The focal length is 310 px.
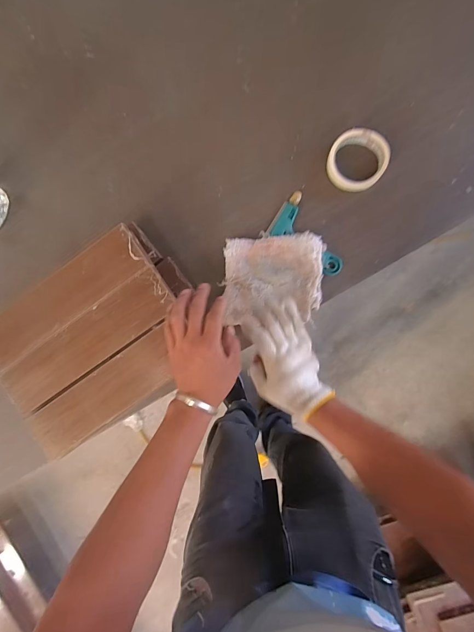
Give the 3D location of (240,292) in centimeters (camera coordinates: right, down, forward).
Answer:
(0.6, -4.1, 54.5)

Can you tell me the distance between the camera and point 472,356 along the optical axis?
113.8cm

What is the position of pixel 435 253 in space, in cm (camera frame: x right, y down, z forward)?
(71.4, -22.5, 112.9)

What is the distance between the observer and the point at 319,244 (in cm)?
51.4

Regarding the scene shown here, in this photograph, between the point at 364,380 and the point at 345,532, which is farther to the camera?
the point at 364,380

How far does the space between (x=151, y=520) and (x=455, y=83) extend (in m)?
0.763

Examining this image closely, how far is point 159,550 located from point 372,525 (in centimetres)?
41.2

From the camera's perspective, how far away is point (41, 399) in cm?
52.9

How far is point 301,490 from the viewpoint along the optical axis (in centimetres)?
78.1

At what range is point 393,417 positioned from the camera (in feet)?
3.901

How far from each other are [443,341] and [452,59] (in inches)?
36.12

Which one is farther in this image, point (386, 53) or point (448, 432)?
point (448, 432)

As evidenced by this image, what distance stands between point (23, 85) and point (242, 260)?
20.39 inches

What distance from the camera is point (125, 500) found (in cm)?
35.6

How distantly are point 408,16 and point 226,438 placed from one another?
0.843 metres

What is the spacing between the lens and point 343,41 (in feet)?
1.703

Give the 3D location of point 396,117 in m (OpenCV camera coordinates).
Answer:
(0.269, -0.335, 0.529)

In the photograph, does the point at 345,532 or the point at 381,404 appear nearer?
the point at 345,532

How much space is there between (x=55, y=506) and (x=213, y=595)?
3.714 feet

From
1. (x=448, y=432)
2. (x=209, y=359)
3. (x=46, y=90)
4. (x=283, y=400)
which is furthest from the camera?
(x=448, y=432)

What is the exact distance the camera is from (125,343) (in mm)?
516

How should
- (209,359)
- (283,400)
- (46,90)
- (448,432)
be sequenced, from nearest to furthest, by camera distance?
(209,359)
(283,400)
(46,90)
(448,432)

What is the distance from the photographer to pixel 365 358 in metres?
1.185
